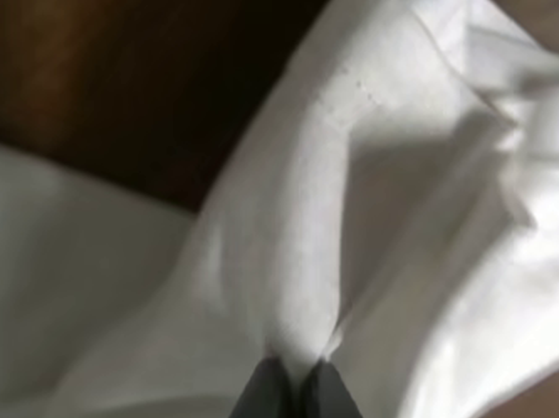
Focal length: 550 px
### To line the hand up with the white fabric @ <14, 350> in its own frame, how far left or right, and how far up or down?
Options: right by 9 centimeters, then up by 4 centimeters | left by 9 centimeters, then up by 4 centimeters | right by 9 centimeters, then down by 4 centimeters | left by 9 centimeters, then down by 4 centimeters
left by 9 centimeters, then down by 4 centimeters

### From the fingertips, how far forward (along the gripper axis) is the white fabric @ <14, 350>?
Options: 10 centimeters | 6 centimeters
6 centimeters

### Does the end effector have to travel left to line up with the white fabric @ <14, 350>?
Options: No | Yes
Yes

